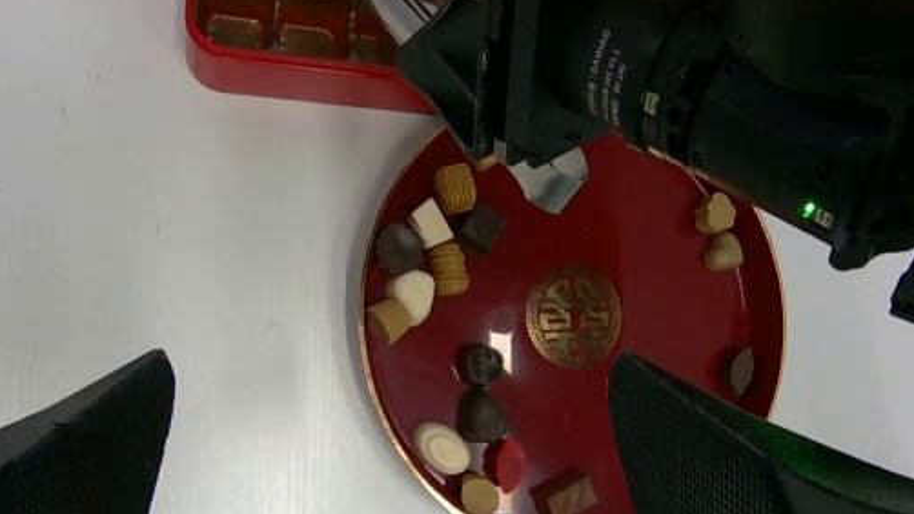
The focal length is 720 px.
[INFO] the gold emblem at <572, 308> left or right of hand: right
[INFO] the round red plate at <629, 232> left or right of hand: right
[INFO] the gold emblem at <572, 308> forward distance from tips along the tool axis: 21 centimetres
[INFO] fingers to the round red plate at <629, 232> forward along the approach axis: 26 centimetres
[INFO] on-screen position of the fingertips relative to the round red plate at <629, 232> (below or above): below
